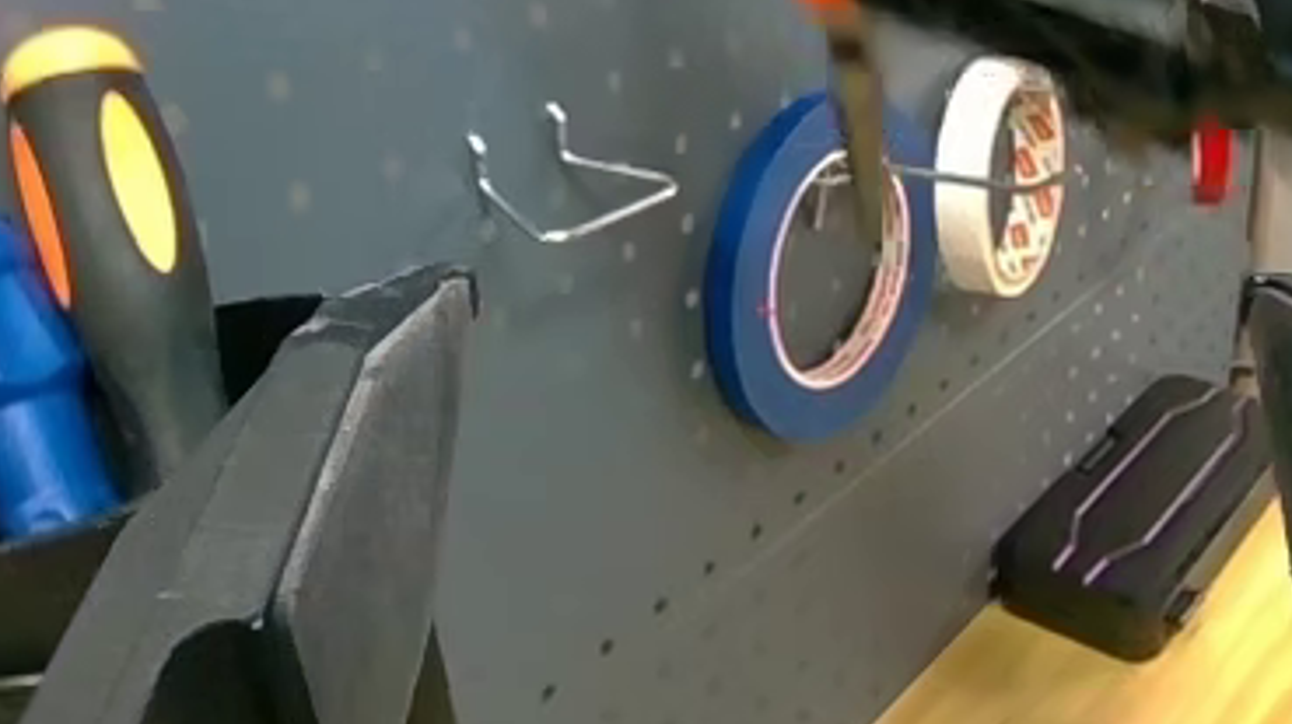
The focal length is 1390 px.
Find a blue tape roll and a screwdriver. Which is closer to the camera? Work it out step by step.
Blue tape roll: at (796, 400), depth ≈ 44.4 cm
Screwdriver: at (89, 138), depth ≈ 22.3 cm
Depths: 22.3 < 44.4
Closer to the camera: screwdriver
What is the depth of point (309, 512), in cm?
8.7
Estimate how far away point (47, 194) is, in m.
0.224
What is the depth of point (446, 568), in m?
0.356
